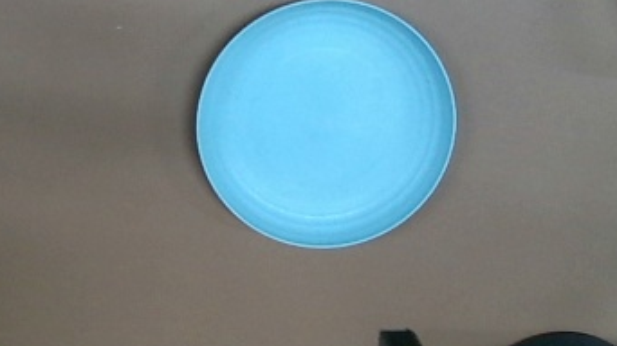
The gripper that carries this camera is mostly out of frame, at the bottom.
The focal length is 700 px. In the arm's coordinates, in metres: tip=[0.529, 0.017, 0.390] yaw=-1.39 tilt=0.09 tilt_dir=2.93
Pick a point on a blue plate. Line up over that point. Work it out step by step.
Blue plate: at (329, 101)
Where the gripper would land: (221, 64)
Gap right in the picture ≈ 0.086 m
Gap up in the picture ≈ -0.032 m
Picture right, in the arm's axes = (cos(yaw), sin(yaw)) = (cos(-1.39), sin(-1.39)) = (0.180, -0.984)
Picture up, in the arm's axes = (-sin(yaw), cos(yaw)) = (0.984, 0.180)
Move = gap right · picture right + gap up · picture up = 0.086 · (0.180, -0.984) + (-0.032) · (0.984, 0.180) = (-0.016, -0.090) m
Goal = tip + move = (0.529, 0.017) + (-0.016, -0.090) = (0.513, -0.073) m
Length of the move = √((-0.016)² + (-0.090)²) = 0.091 m
Lined up before the move (within 0.02 m)? 0.091 ≥ 0.02, so no
